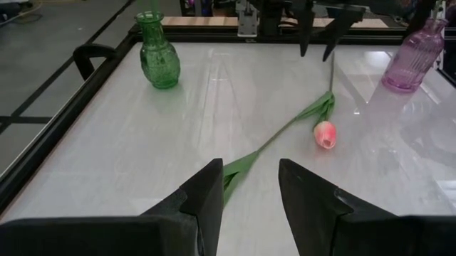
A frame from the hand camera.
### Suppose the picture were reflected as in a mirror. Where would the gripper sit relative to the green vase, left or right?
Left.

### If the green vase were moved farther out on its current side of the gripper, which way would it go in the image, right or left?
Left.

